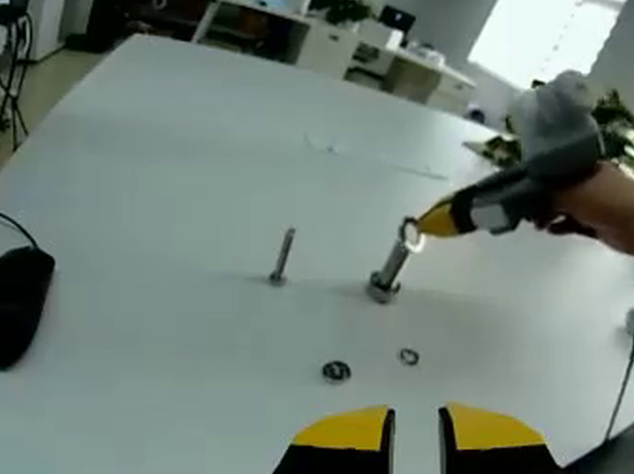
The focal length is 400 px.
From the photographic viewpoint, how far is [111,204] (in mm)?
393

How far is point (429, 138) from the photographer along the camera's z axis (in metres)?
1.00

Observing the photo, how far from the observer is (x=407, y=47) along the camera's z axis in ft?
11.63

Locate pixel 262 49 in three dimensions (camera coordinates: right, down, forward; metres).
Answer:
(-0.703, -2.080, 4.149)

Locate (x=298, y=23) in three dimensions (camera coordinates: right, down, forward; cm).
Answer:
(-25.7, -191.7, 326.7)

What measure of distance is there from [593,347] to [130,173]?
648 mm

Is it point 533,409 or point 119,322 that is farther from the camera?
point 533,409

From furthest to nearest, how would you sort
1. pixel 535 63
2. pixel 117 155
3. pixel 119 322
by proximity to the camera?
pixel 535 63 > pixel 117 155 > pixel 119 322

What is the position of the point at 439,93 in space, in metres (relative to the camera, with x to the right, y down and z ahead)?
(1.044, -1.288, 3.259)

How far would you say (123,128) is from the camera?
1.720 ft

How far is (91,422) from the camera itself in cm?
21.5

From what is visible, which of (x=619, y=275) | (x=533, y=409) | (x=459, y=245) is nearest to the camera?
(x=533, y=409)

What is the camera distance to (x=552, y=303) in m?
0.50

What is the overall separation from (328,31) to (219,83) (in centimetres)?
240.5

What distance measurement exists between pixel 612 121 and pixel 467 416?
109.2 centimetres

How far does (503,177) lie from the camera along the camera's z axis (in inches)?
12.71

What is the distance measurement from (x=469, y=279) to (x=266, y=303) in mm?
278

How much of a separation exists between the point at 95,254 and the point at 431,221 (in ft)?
1.03

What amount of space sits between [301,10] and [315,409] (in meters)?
3.44

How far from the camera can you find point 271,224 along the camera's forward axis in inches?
18.05

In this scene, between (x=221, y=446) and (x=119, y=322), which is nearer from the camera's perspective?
(x=221, y=446)

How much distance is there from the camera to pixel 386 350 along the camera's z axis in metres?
0.35

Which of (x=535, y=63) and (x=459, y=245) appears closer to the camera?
(x=459, y=245)
